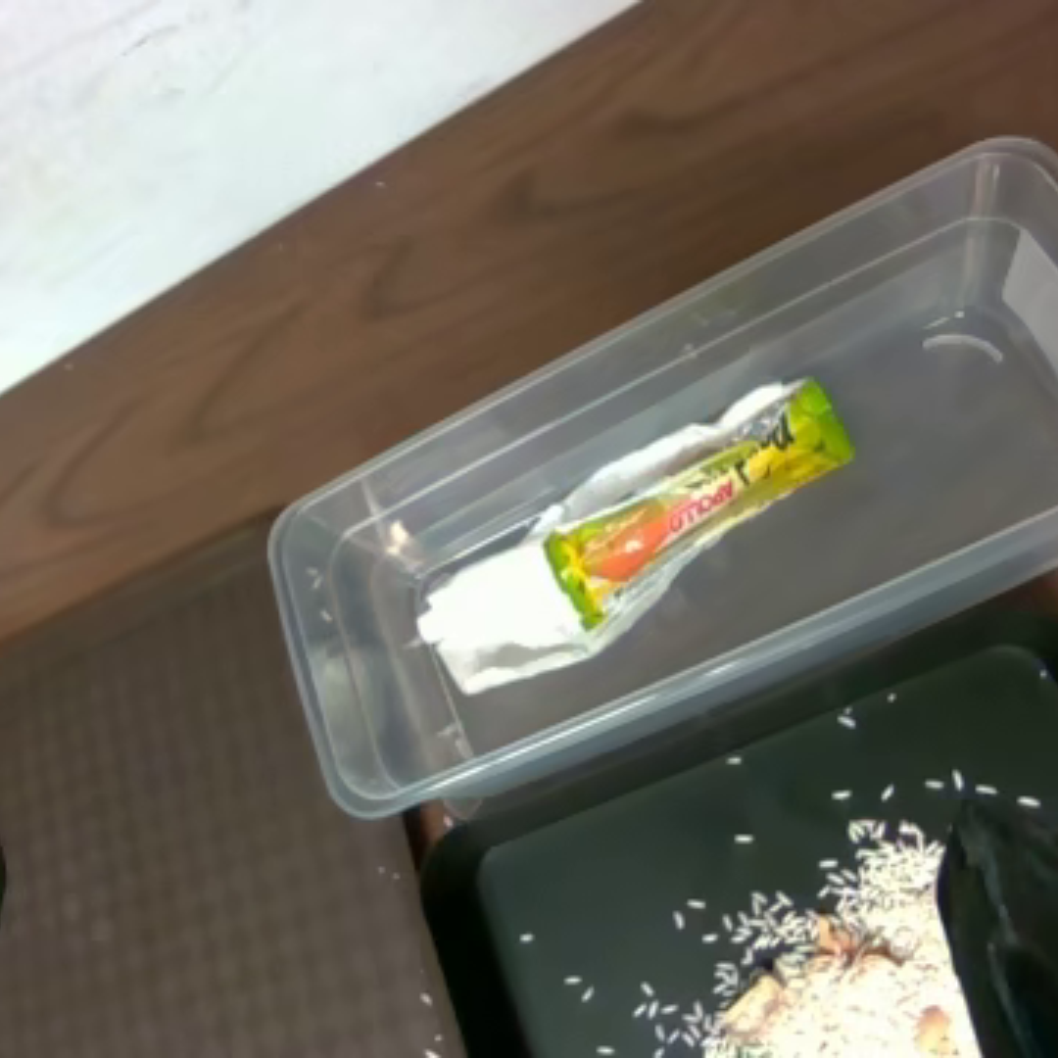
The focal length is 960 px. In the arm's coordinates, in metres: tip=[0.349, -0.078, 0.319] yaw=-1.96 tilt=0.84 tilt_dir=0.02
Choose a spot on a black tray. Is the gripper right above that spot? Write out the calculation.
Black tray: at (985, 700)
Where the gripper would land: (785, 853)
Gap right in the picture ≈ 0.079 m
Gap up in the picture ≈ 0.057 m
Picture right, in the arm's axes = (cos(yaw), sin(yaw)) = (cos(-1.96), sin(-1.96)) = (-0.379, -0.925)
Picture up, in the arm's axes = (-sin(yaw), cos(yaw)) = (0.925, -0.379)
Move = gap right × picture right + gap up × picture up = 0.079 × (-0.379, -0.925) + 0.057 × (0.925, -0.379) = (0.023, -0.095) m
New position = tip + move = (0.349, -0.078) + (0.023, -0.095) = (0.372, -0.173) m
Length of the move = √(0.023² + (-0.095)²) = 0.098 m
Lined up (within 0.02 m)? 0.098 ≥ 0.02, so no
